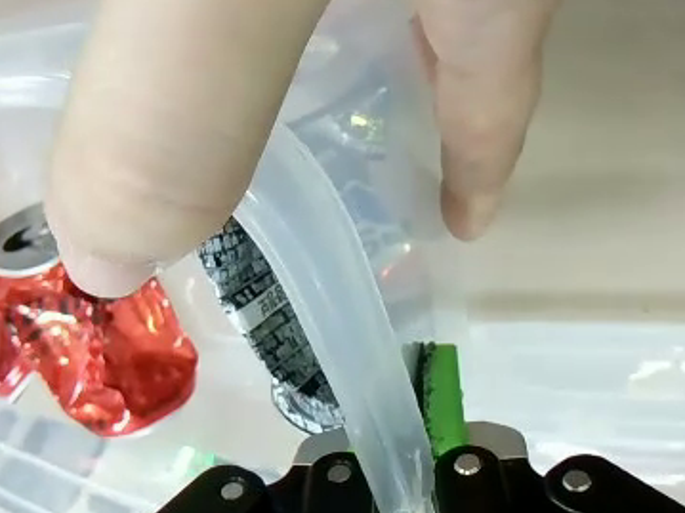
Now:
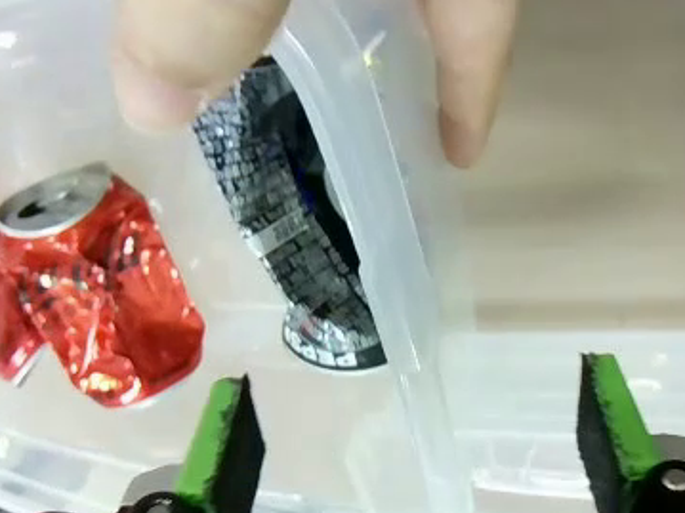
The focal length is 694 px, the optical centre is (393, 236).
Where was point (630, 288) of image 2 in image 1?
[654, 283]
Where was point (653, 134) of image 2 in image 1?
[683, 131]
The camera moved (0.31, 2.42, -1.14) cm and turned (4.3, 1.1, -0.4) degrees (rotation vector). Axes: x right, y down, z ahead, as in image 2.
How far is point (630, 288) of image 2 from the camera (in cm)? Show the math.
Match in image 1: (654, 283)
Lens distortion: too large to triangulate
Depth ≈ 37.6 cm
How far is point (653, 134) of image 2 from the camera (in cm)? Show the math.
Match in image 1: (683, 131)
Lens distortion: too large to triangulate
Depth ≈ 32.3 cm
